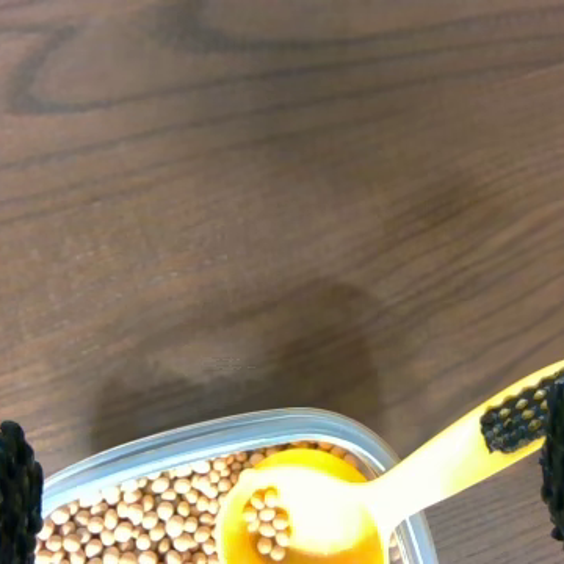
- Camera view: the container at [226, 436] left or right of the gripper?
- Should be left.
- The gripper must shift which way to line up with the yellow scoop, left or right?
- Pretty sure it's right.
- would 0.09 m of forward travel leave the gripper short of the yellow scoop
True or false?
- False
- Determine the vertical component, in the gripper camera image, of the yellow scoop's offset from the gripper's pointing line. No need to be exact.
- The yellow scoop is 0.08 m down.
